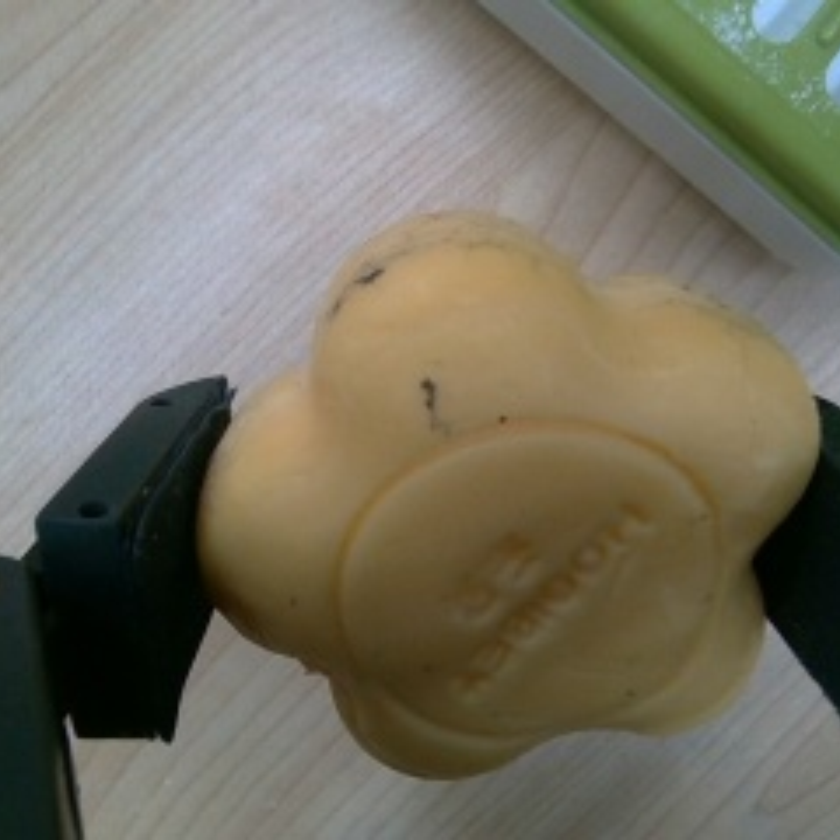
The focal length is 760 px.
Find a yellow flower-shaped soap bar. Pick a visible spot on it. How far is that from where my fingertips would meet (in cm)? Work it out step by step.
Where the fingertips would meet: pixel (468, 463), depth ~ 11.2 cm
Yellow flower-shaped soap bar: pixel (498, 495), depth ~ 6.5 cm
Ahead = object depth - fingertip depth = 6.5 - 11.2 = -4.7 cm
Right of the fingertips ~ -0.2 cm
Down from the fingertips ~ 0.0 cm
Total distance = sqrt(ahead**2 + right**2 + down**2) = sqrt((-4.7)**2 + (-0.2)**2 + 0.0**2) = 4.7 cm
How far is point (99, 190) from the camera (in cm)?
14.2
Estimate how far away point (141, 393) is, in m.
0.147
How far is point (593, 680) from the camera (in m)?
0.075
